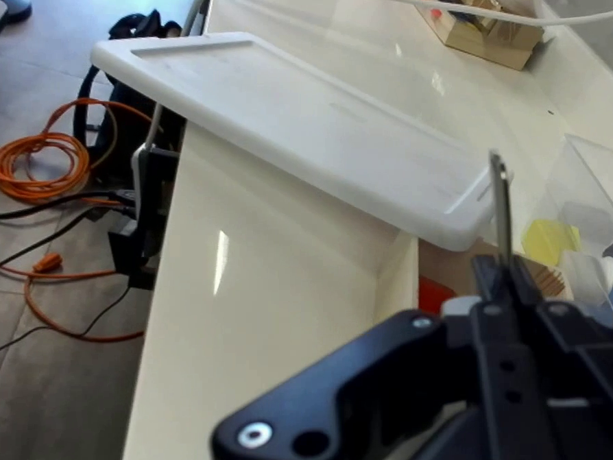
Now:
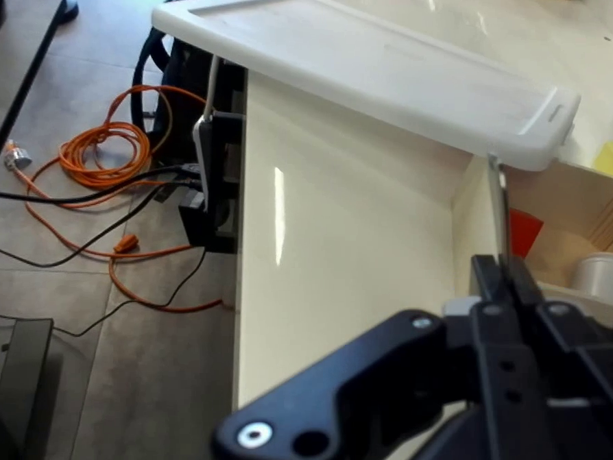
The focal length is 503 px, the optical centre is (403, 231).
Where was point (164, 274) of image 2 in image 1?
[86, 299]
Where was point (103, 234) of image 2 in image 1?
[25, 252]
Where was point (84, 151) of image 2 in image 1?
[15, 160]
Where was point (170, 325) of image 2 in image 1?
[85, 355]
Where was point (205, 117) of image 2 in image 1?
[146, 145]
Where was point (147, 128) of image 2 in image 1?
[89, 142]
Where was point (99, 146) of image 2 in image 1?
[33, 155]
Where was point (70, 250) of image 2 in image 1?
out of view
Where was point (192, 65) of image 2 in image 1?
hidden
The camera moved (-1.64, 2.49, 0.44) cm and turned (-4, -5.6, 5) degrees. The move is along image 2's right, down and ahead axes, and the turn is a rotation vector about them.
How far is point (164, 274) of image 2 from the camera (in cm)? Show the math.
In image 1: (86, 299)
Lens distortion: small
With the camera's turn undone = (86, 299) rotated by (4, 5.6, -5) degrees = (158, 284)
Shift in y = 284 - 274 = 10 px
Pixels from centre = 284 - 231 = 53 px
Depth = (focal length × move down - pixels from centre × move ahead) / shift = (503 × 2.49 - 53 × 0.44) / 10 = (1252.47 - 23.32) / 10 = 1229.15 / 10 = 122.9 cm
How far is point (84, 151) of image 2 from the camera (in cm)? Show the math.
In image 1: (15, 160)
Lens distortion: small
With the camera's turn undone = (15, 160) rotated by (4, 5.6, -5) degrees = (79, 160)
Shift in y = 160 - 151 = 9 px, too small to triangulate
Estimated depth ≈ 143.6 cm
